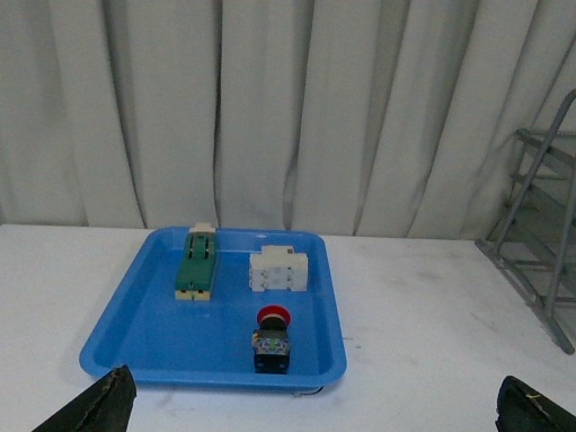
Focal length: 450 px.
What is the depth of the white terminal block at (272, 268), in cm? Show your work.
Real span ≈ 7.3 cm
Opposite edges: (250, 268), (307, 268)
Apparent span = 307 - 250 = 57 px
Depth = focal length × real span / apparent span = 450 × 7.3 / 57 = 57.6 cm
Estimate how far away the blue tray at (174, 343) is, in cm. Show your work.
Real span ≈ 26.2 cm
Opposite edges: (109, 301), (336, 314)
Apparent span = √((336 - 109)² + (314 - 301)²) = 227 px
Depth = focal length × real span / apparent span = 450 × 26.2 / 227 = 51.9 cm
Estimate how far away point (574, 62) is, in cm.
58.4
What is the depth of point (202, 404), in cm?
43.2
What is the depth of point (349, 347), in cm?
51.0
